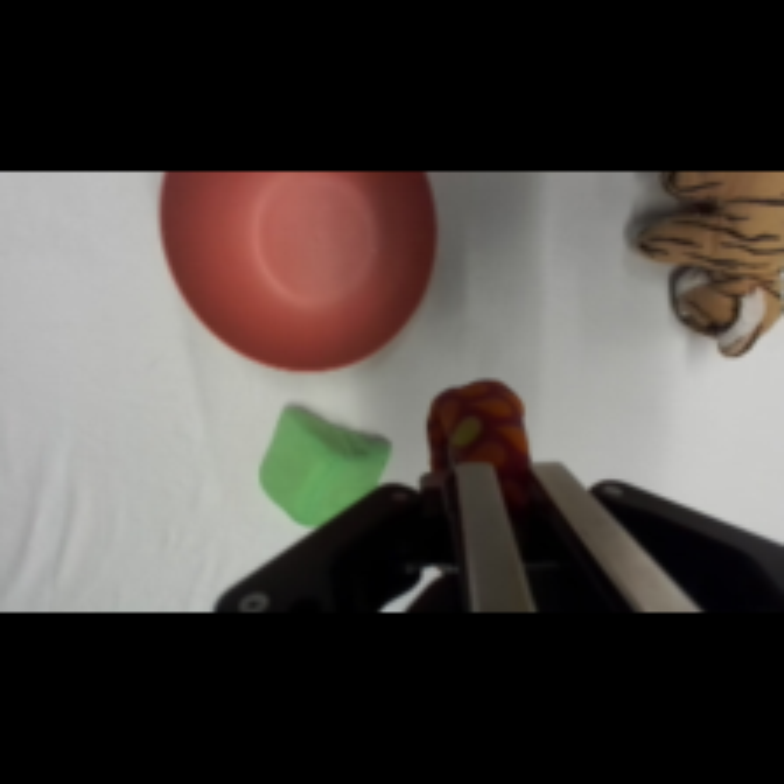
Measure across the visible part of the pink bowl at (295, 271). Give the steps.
Real size ≈ 16.6 cm
Edges: (173, 271), (428, 271)
Size in pixels = 428 - 173 = 255 px
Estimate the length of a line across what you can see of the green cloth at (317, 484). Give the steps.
Real size ≈ 7.8 cm
Edges: (304, 522), (337, 430)
Size in pixels = sqrt((337 - 304)^2 + (522 - 430)^2) = 98 px
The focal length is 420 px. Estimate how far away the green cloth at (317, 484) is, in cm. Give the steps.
Distance from the camera = focal length * real size / size in pixels = 420 * 7.8 / 98 = 33.4 cm
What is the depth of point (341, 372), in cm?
34.7
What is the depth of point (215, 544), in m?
0.400
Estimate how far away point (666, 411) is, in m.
0.345
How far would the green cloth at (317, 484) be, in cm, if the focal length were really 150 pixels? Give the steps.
Distance from the camera = focal length * real size / size in pixels = 150 * 7.8 / 98 = 11.9 cm
